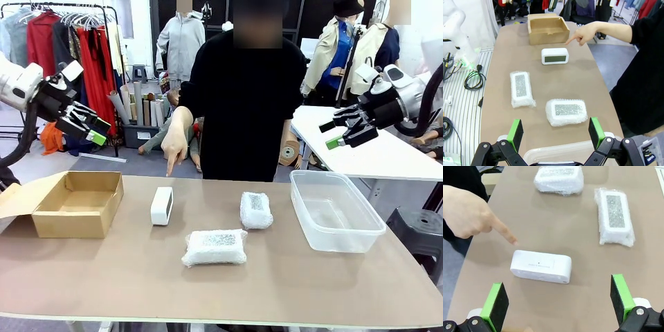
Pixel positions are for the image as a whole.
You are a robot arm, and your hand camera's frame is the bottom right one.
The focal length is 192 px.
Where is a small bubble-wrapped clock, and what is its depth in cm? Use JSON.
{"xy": [559, 179], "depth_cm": 56.3}
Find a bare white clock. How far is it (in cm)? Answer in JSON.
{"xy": [541, 266], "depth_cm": 40.8}
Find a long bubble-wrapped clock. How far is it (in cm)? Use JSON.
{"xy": [613, 215], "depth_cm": 48.9}
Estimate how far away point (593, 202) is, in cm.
58.8
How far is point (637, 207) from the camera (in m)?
0.567
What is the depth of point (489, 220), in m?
0.355
